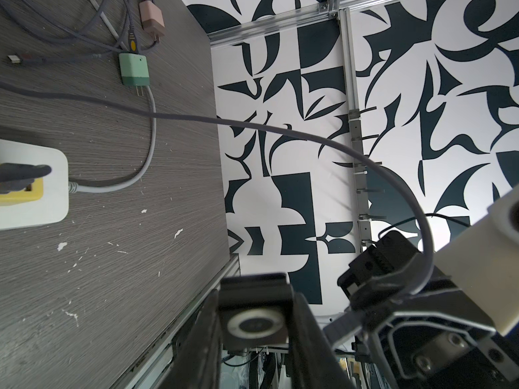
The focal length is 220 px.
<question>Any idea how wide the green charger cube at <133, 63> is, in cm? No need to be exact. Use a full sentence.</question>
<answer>Width-wise, the green charger cube at <133, 63> comes in at 4 cm.</answer>
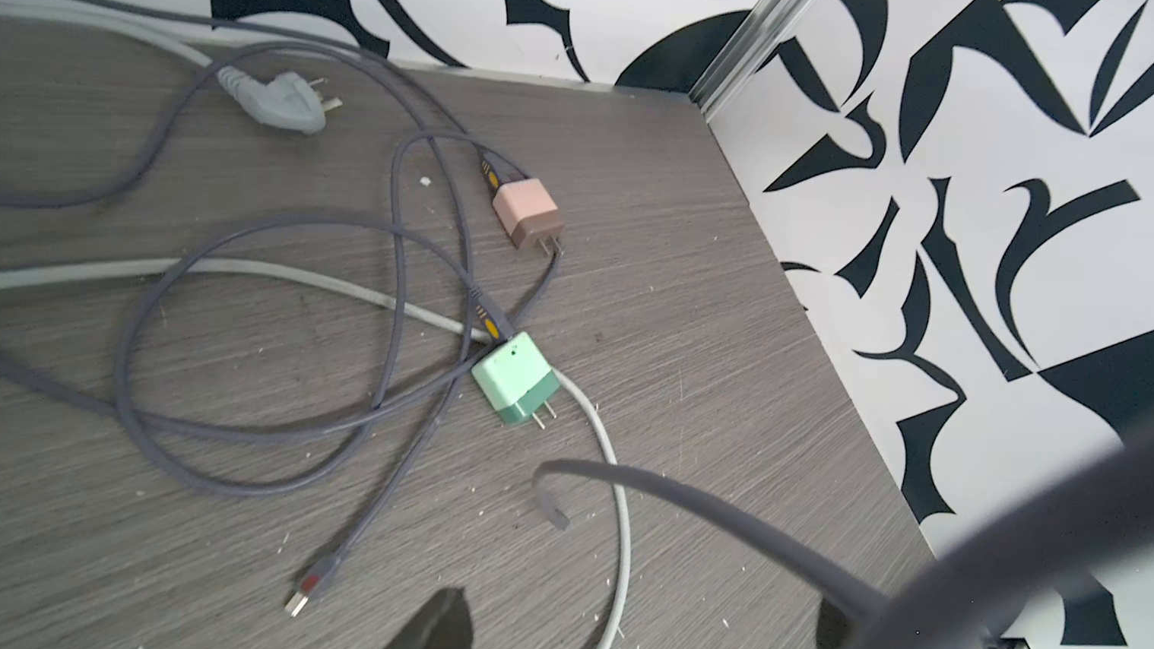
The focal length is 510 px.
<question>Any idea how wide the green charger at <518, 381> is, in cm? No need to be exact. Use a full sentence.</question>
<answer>Width-wise, the green charger at <518, 381> comes in at 5 cm.</answer>
